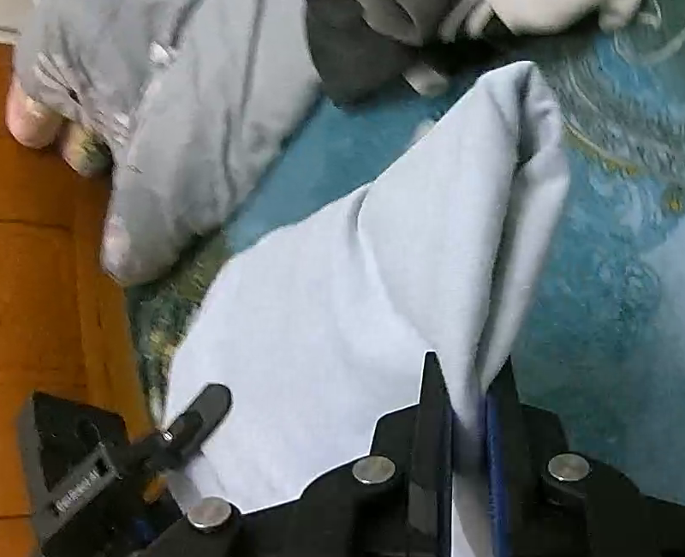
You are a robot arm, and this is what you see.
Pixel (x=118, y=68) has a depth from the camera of 85 centimetres.
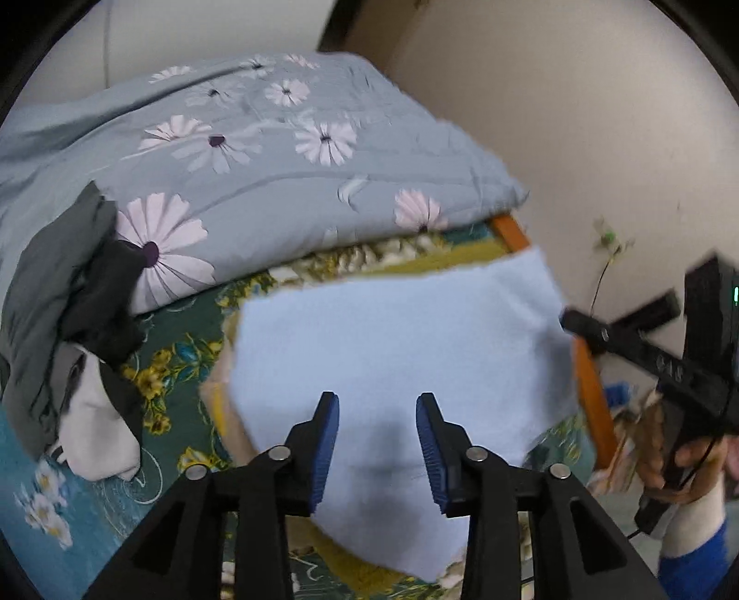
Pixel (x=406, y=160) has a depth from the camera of 51 centimetres.
